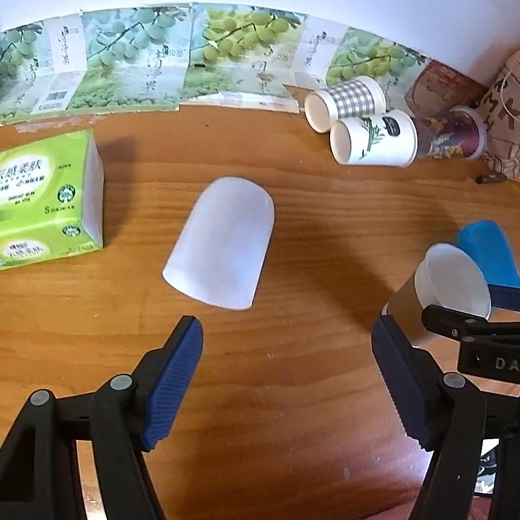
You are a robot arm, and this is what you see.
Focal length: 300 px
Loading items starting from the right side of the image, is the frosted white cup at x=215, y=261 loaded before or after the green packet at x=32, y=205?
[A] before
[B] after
[A]
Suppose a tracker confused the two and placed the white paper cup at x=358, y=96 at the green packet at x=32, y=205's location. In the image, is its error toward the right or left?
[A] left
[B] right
[A]
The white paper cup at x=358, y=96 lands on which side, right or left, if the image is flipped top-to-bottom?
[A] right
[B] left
[A]
